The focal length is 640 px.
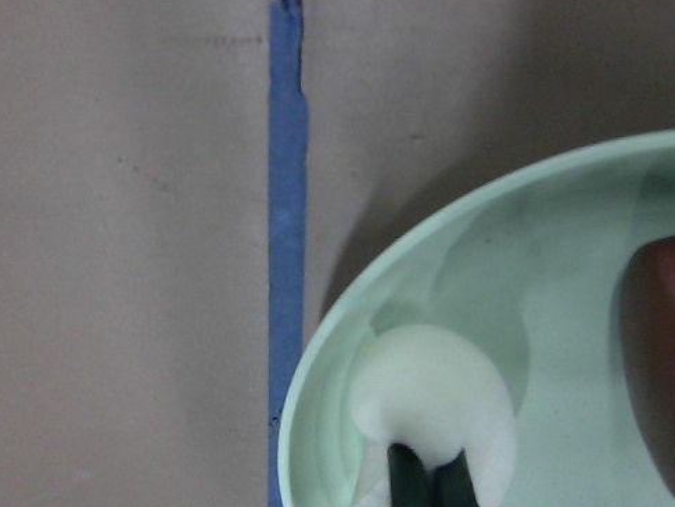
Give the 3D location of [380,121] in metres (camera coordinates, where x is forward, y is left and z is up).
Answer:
(0.156, -0.010, 0.032)

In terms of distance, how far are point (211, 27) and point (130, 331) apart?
0.309 feet

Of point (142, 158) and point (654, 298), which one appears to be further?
point (142, 158)

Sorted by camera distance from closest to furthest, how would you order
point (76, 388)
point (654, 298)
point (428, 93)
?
point (654, 298)
point (428, 93)
point (76, 388)

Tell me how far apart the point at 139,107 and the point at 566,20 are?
4.09 inches

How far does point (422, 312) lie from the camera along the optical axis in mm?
171

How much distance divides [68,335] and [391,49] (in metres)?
0.130

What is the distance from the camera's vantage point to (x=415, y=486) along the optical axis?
0.135 meters

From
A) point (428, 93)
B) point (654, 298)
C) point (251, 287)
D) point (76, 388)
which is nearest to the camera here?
point (654, 298)

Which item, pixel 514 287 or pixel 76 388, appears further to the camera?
pixel 76 388

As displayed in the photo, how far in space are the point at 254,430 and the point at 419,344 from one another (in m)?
0.072

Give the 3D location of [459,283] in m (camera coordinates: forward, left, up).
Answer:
(0.167, -0.032, -0.008)

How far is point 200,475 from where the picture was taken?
22.1cm

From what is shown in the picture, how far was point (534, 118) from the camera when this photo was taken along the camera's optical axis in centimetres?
15.1

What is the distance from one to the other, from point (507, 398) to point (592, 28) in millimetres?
91

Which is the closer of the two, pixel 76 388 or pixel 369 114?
pixel 369 114

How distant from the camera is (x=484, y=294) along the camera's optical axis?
0.168 m

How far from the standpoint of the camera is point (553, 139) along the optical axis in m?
0.152

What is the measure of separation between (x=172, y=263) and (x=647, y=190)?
0.414 feet

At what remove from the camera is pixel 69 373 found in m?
0.208

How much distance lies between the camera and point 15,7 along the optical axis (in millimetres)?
157

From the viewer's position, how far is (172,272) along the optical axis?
0.185m

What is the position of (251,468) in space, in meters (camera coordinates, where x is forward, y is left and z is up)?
(0.216, 0.029, -0.072)
